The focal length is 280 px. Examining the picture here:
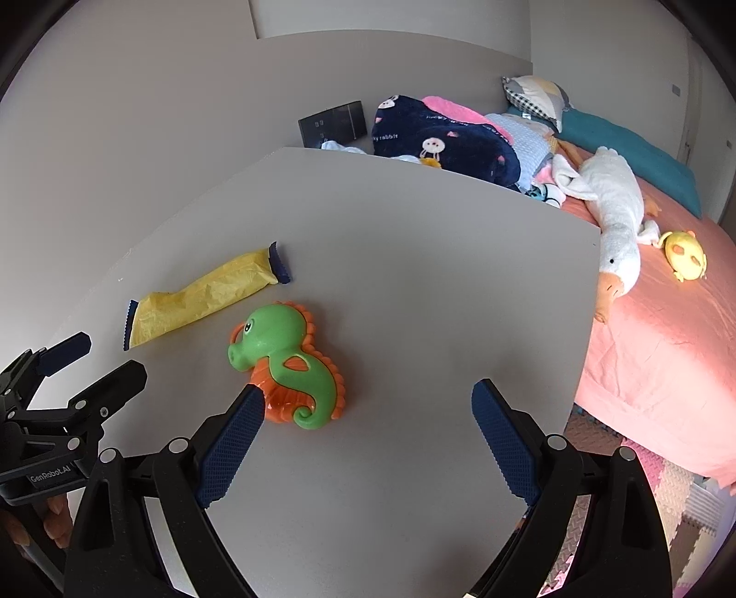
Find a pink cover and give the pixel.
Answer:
(666, 349)

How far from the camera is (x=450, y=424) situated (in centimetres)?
12.4

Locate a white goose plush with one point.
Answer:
[617, 215]

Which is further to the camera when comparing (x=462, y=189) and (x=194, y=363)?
(x=462, y=189)

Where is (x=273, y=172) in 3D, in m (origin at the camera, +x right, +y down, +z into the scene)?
(-0.132, -0.191, 0.346)

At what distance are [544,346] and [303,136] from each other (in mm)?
507

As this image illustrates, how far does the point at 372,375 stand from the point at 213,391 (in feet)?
0.32

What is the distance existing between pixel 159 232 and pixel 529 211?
44.5cm

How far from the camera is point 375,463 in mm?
117

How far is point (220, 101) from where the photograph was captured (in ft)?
0.96

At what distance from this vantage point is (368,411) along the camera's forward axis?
0.13 metres

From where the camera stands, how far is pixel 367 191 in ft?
0.88

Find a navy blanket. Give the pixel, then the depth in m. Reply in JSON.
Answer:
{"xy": [441, 137], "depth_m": 0.421}

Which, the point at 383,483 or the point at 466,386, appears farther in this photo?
the point at 466,386

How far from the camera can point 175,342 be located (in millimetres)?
175

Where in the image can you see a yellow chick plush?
[685,259]

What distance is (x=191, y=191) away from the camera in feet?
1.11

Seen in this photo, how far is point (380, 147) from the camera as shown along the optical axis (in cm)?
50.6

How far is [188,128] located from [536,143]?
36.81 inches

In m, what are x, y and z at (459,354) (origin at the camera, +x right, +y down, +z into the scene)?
(0.050, 0.025, 0.147)

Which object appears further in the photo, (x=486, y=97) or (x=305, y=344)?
(x=486, y=97)
